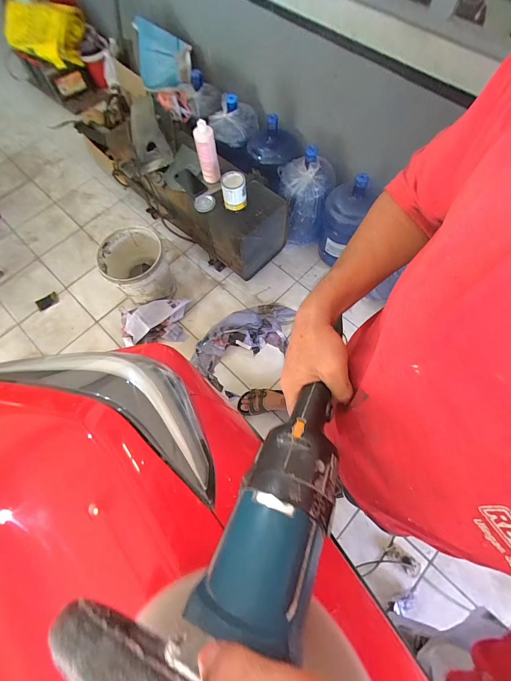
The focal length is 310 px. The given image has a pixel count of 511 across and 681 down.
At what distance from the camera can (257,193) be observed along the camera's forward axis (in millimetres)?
1378

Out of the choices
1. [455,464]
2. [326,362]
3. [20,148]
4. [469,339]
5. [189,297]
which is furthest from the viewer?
[20,148]

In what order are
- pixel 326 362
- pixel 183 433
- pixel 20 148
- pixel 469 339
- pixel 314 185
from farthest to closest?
pixel 20 148, pixel 314 185, pixel 183 433, pixel 326 362, pixel 469 339

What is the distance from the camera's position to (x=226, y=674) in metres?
0.158

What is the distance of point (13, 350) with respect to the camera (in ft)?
5.044

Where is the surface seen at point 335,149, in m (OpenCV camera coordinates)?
(0.359, -0.854, 1.374)

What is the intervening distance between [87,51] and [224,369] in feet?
7.540

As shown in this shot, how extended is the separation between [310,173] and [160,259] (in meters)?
0.778

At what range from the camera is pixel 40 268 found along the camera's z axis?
1.703 meters

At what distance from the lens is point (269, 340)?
1.488m

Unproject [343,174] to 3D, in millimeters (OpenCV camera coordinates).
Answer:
(399, -754, 1393)

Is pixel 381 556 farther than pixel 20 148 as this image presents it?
No

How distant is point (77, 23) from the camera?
74.73 inches

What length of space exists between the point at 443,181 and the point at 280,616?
39.2 centimetres

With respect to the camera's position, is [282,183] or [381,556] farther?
[282,183]

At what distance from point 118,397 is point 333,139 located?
1.431 meters

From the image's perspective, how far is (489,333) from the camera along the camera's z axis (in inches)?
7.84

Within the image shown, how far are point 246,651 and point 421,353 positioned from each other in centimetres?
23.0

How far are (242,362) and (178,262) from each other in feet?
2.285

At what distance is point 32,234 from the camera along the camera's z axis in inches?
69.57

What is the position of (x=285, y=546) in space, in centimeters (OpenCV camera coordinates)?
(2.6, 17.5, 26.1)

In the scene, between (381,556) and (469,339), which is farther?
(381,556)

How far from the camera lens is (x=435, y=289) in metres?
0.240
